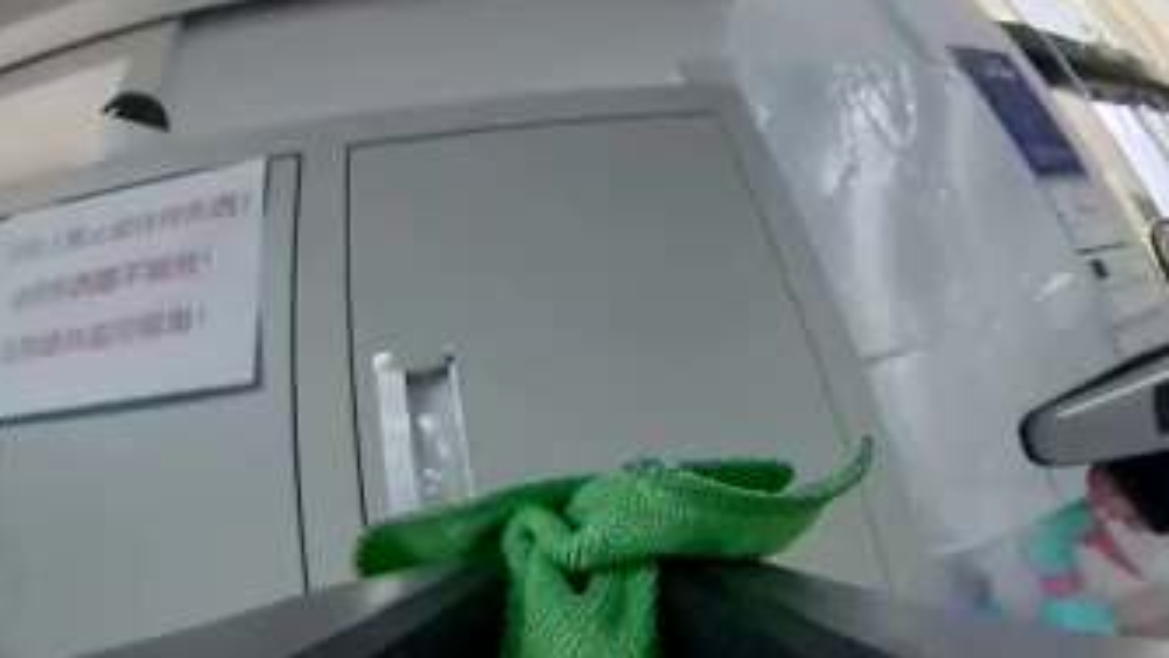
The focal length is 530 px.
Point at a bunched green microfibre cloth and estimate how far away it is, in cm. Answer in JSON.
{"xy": [628, 533], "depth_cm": 8.4}
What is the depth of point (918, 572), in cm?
24.7
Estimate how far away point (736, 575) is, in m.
0.08
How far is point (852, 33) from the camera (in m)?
1.20
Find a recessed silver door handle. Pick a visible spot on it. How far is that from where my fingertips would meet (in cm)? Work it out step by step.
Where the fingertips would meet: at (603, 540), depth ≈ 11.0 cm
Recessed silver door handle: at (421, 428), depth ≈ 25.9 cm
Ahead = object depth − fingertip depth = 25.9 − 11.0 = 14.9 cm
Right of the fingertips ≈ -8.1 cm
Down from the fingertips ≈ 1.3 cm
Distance = √(ahead² + right² + down²) = √(14.9² + (-8.1)² + 1.3²) = 17.0 cm
